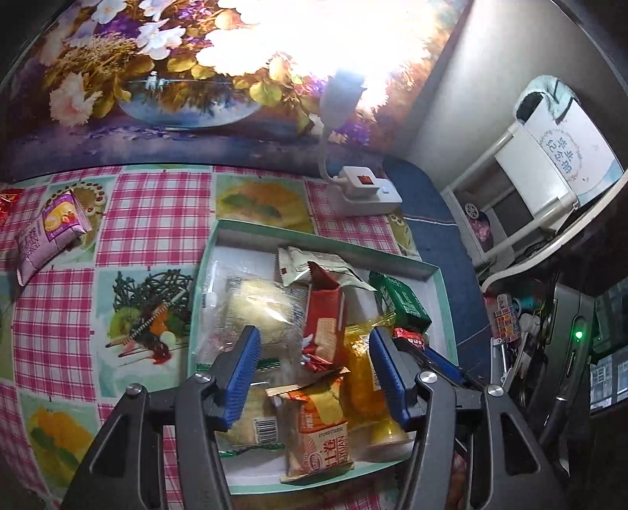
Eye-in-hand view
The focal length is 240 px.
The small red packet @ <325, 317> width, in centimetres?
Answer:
3.1
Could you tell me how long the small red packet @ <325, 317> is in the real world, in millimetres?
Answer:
77
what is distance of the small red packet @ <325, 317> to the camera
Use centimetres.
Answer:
18.3
